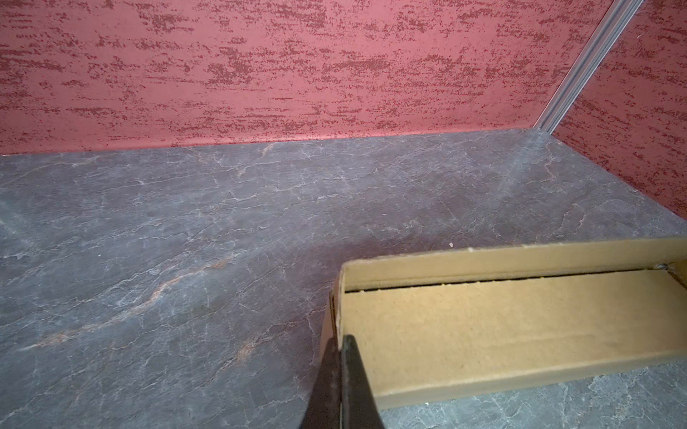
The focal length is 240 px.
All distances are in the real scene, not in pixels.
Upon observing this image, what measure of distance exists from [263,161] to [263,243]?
0.173 m

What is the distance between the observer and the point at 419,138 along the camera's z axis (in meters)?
0.527

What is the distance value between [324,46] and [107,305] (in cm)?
43.6

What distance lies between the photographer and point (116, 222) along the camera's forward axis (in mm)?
305

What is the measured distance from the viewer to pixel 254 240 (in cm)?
30.5

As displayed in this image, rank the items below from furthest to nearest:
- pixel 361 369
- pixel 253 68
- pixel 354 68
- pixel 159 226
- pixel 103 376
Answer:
pixel 354 68 → pixel 253 68 → pixel 159 226 → pixel 103 376 → pixel 361 369

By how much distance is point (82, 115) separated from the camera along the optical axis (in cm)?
38.8

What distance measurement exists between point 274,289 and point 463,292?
20.1cm

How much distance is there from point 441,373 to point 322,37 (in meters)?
0.453

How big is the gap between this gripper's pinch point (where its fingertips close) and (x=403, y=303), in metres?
0.037

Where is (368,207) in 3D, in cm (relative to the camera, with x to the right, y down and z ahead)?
(4.2, -0.7, 36.5)

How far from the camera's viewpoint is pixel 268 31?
37.4 cm

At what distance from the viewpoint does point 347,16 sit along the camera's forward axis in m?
0.387

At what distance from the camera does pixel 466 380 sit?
0.096 metres

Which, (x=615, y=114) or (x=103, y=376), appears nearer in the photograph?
(x=103, y=376)

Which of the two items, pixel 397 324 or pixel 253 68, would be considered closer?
pixel 397 324

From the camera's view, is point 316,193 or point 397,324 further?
point 316,193

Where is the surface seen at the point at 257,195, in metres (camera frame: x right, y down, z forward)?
(-0.125, -0.025, 0.363)

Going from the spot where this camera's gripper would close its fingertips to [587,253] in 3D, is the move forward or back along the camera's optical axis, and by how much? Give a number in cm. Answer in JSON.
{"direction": "forward", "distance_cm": 2.8}

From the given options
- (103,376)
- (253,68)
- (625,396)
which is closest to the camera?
(103,376)

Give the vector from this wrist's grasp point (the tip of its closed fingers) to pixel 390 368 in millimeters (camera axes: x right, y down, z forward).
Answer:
(20, 7, 2)

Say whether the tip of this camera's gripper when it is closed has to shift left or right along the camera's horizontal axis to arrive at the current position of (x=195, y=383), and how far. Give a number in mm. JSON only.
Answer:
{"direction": "left", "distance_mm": 121}

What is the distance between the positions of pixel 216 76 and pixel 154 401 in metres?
0.411

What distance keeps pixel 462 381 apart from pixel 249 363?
0.613 feet

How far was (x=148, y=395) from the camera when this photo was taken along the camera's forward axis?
0.635 feet

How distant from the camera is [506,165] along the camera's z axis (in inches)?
18.98

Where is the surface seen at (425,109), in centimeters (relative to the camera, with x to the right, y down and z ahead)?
(19.0, -21.6, 54.0)
